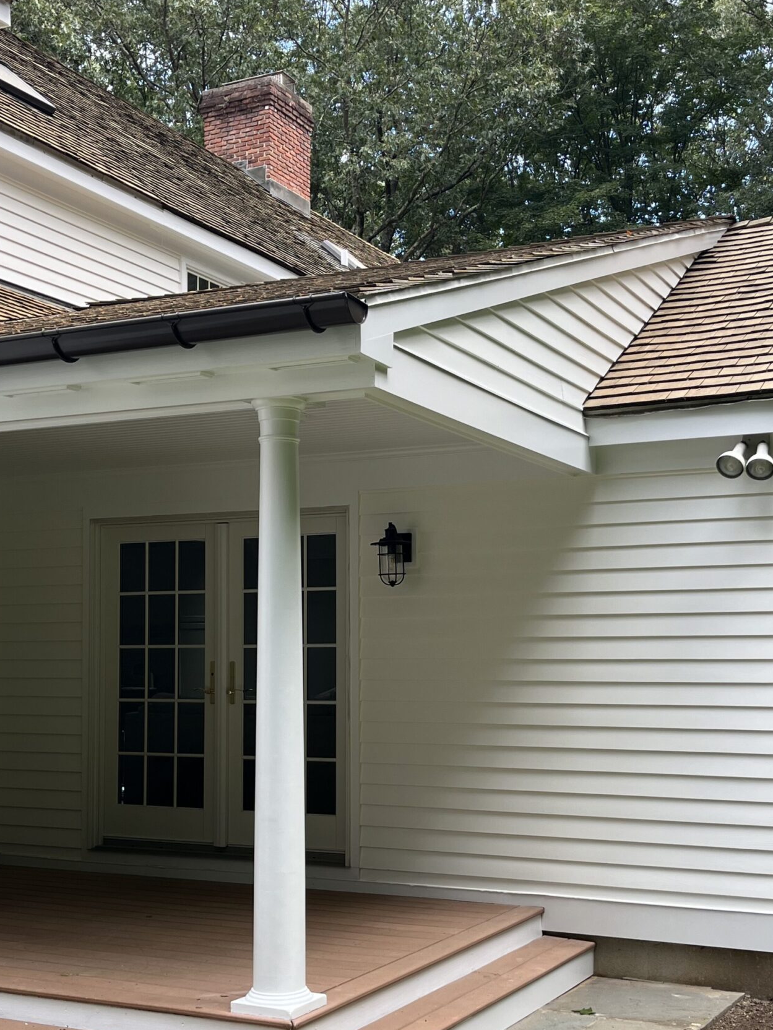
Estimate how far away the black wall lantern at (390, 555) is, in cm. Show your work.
Opposite edges: (388, 523), (401, 583)
Real size ≈ 34.8 cm
Size in pixels = √((401 − 388)² + (583 − 523)²) = 61 px
Focal length ≈ 1220 px
Depth = focal length × real size ÷ size in pixels = 1220 × 34.8 ÷ 61 = 696.0 cm
